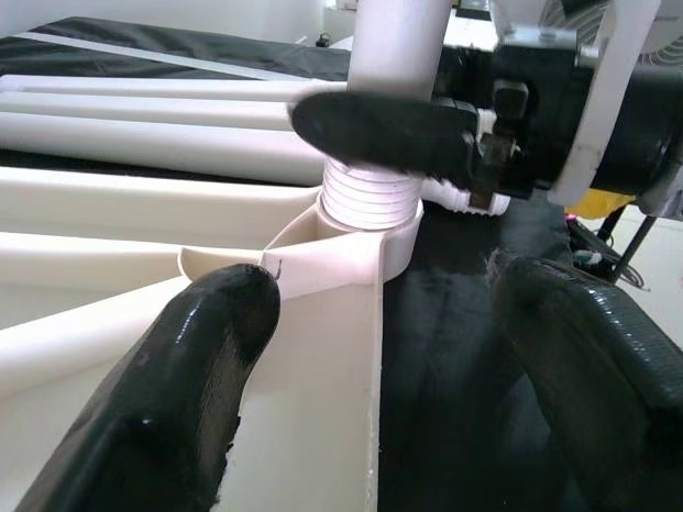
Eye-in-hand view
What is the depth value of the corner socket located at (354,242) in mm?
Answer: 209 mm
I'm trying to figure out if the spot at pixel (254,235) or the spot at pixel (667,158) is closer to the camera. Which?
Answer: the spot at pixel (667,158)
Estimate the distance between the camera and the spot at pixel (55,146). (in mm)
Answer: 328 mm
Which of the spot at pixel (420,476) or the spot at pixel (348,244) is the shorter distance from the camera?
Answer: the spot at pixel (420,476)
From the camera, how far is the spot at pixel (230,198) in mm?
Answer: 261 mm
Camera-to-spot at pixel (374,158) range in mm?
Answer: 182 mm
